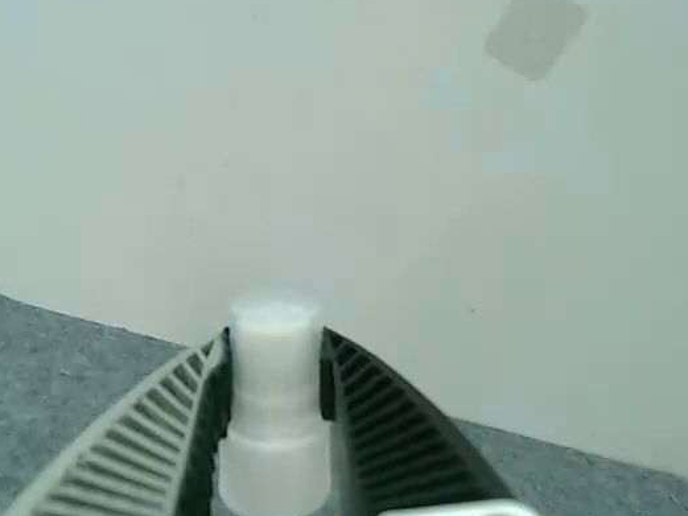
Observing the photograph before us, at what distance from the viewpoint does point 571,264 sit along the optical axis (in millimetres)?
561

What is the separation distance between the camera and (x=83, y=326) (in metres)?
0.499

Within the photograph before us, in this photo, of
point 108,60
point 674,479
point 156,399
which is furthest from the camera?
point 674,479

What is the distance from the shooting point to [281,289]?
21.24 inches

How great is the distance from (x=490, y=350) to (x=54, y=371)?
399 millimetres

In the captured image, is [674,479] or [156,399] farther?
[674,479]

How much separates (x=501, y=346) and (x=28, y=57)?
48.4cm

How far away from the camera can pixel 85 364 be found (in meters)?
0.465

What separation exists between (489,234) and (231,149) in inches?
9.34

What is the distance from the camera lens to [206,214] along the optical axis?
0.496 m

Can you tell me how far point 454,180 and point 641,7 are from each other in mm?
188

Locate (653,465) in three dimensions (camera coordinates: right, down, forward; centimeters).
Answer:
(37.5, 25.2, 74.7)

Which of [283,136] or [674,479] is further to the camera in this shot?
[674,479]

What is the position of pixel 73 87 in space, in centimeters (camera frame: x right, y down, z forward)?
(-20.2, -12.7, 43.8)

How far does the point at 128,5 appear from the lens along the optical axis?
0.421 meters

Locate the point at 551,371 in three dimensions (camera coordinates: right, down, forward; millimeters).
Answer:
(214, 117, 629)

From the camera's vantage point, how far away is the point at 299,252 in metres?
0.524

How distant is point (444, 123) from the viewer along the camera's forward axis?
0.491 m

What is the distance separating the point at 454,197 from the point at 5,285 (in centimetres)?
39.8

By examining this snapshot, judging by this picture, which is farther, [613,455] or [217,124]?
[613,455]

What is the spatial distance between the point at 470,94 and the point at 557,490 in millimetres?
401

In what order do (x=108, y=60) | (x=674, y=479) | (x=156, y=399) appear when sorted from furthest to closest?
(x=674, y=479) → (x=108, y=60) → (x=156, y=399)

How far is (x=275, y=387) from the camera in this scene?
5.09 inches
